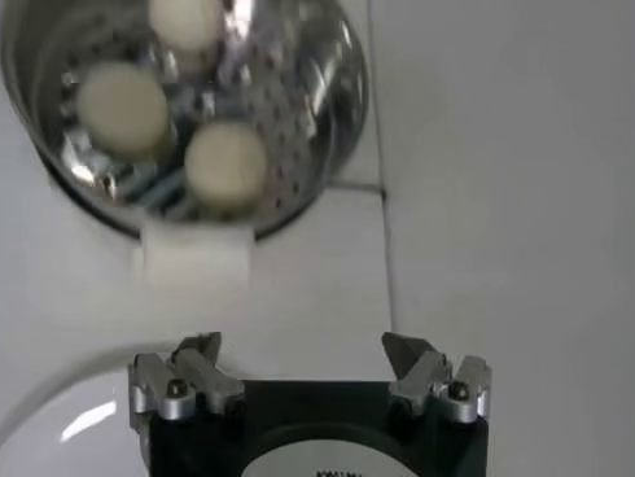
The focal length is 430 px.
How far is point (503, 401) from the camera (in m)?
0.58
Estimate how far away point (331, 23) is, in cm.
41.1
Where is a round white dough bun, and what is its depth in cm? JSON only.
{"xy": [121, 99], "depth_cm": 34.5}
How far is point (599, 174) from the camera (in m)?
0.74
